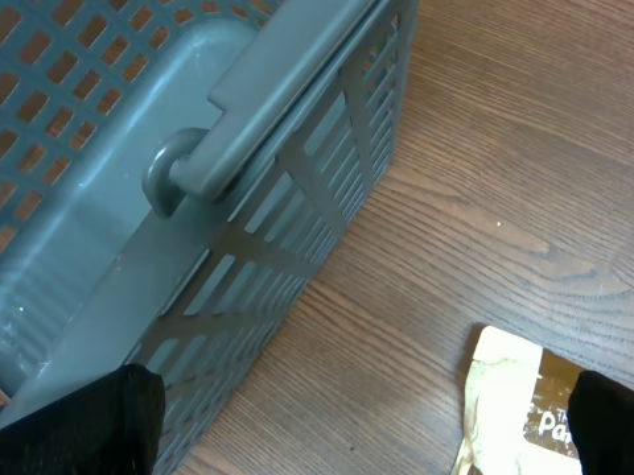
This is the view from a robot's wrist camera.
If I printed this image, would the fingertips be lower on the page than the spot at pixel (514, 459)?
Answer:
no
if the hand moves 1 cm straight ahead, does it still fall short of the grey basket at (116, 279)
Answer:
yes
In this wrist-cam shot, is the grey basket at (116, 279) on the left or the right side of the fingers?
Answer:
left
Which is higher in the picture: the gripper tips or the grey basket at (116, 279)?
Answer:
the grey basket at (116, 279)
